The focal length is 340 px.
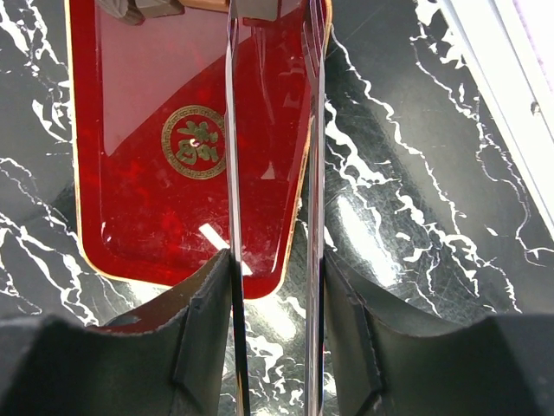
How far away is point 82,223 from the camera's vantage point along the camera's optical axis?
26.6 centimetres

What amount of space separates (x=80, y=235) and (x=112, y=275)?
1.61 inches

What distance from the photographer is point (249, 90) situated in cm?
24.0

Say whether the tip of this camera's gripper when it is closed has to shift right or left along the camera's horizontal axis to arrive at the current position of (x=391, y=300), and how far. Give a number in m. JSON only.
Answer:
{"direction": "right", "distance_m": 0.031}

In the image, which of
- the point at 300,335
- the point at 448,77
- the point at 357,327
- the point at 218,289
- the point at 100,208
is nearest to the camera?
the point at 357,327

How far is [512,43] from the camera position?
22.2 centimetres

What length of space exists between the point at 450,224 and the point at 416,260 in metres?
0.039

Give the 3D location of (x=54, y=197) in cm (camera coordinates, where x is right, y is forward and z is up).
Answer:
(-18.9, 28.0, 1.2)

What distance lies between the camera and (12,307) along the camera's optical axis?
32.2 cm

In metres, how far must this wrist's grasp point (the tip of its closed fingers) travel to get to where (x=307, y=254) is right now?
0.135

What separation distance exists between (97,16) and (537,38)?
0.965ft

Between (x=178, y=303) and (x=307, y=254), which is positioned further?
(x=307, y=254)

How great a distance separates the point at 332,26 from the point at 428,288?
0.218 meters

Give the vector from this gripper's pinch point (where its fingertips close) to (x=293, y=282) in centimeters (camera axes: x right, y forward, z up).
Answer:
(1.3, 14.4, -4.1)

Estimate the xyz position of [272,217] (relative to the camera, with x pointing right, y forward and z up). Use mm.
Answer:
(-7, 271, -4)

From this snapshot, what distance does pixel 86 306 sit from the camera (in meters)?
0.316

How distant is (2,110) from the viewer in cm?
25.8

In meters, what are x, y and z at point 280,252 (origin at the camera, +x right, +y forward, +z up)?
(0.000, 0.278, -0.033)

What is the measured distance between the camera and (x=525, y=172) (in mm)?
249

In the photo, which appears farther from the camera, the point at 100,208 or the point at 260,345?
the point at 260,345

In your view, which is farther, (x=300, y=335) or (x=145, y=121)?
(x=300, y=335)

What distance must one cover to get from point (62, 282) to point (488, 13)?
15.63 inches

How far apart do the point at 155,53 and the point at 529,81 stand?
0.848ft

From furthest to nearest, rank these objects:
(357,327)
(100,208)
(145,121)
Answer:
1. (100,208)
2. (145,121)
3. (357,327)

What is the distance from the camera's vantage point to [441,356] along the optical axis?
0.046 meters

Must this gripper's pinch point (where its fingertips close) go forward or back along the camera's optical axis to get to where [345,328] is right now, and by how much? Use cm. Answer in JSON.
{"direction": "back", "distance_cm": 5.4}

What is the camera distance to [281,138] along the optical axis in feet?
0.820
